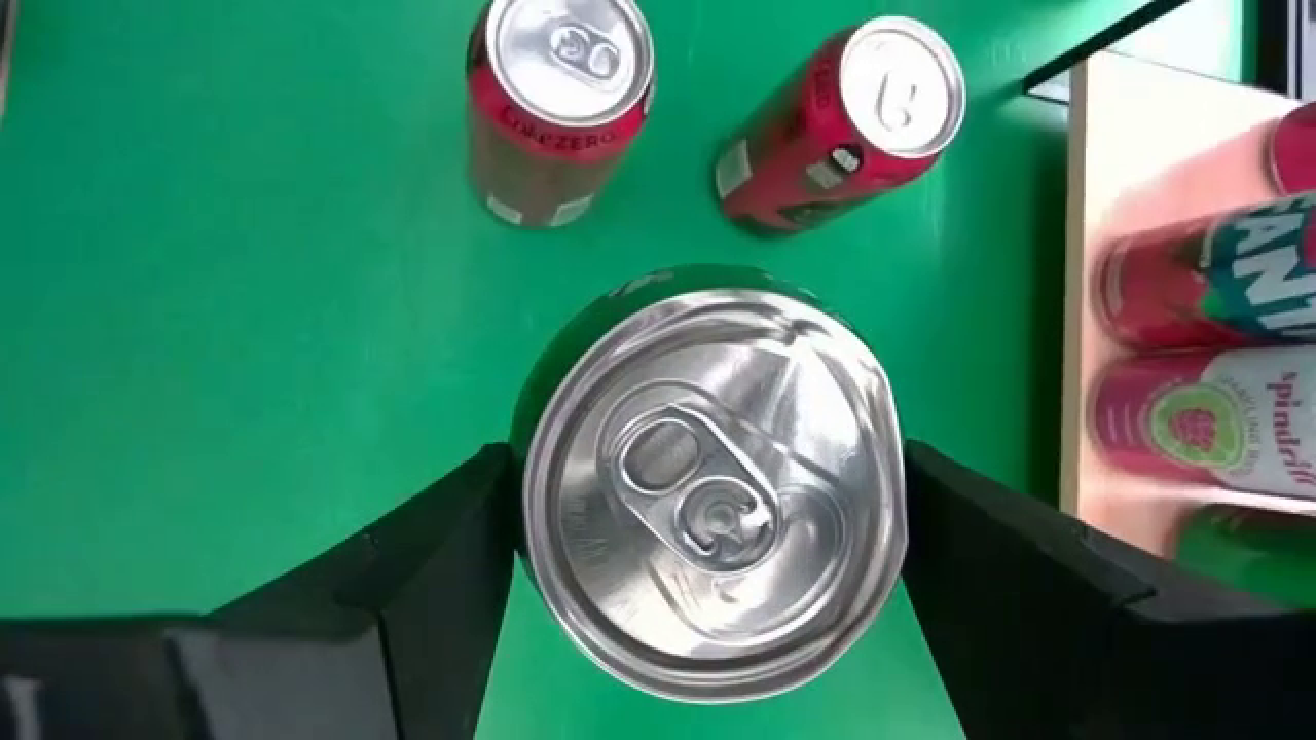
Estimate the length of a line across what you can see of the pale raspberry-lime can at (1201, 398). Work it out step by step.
Real span ≈ 6.0 cm
Opposite edges: (1201, 352), (1201, 482)
Span in the image = 482 − 352 = 130 px
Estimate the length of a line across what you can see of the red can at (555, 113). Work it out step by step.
Real span ≈ 6.0 cm
Opposite edges: (469, 113), (646, 113)
Span in the image = 646 − 469 = 177 px
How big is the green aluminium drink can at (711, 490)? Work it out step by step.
Real span ≈ 6.0 cm
Opposite edges: (689, 268), (732, 700)
Span in the image = √((732 − 689)² + (700 − 268)²) = 434 px
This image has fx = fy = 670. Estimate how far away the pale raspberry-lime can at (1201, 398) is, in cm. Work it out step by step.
Distance = focal length × real span ÷ span in the image = 670 × 6.0 ÷ 130 = 30.9 cm
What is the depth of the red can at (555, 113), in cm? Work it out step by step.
Distance = focal length × real span ÷ span in the image = 670 × 6.0 ÷ 177 = 22.7 cm
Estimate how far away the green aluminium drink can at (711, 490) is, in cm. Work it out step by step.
Distance = focal length × real span ÷ span in the image = 670 × 6.0 ÷ 434 = 9.3 cm
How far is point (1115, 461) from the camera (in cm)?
35.1
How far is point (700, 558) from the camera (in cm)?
9.0
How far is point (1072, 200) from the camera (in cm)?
37.3
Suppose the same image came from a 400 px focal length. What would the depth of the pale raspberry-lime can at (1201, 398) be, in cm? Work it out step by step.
Distance = focal length × real span ÷ span in the image = 400 × 6.0 ÷ 130 = 18.5 cm
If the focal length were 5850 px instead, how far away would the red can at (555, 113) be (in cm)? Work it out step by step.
Distance = focal length × real span ÷ span in the image = 5850 × 6.0 ÷ 177 = 198.3 cm
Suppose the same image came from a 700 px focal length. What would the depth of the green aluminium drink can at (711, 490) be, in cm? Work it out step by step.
Distance = focal length × real span ÷ span in the image = 700 × 6.0 ÷ 434 = 9.7 cm
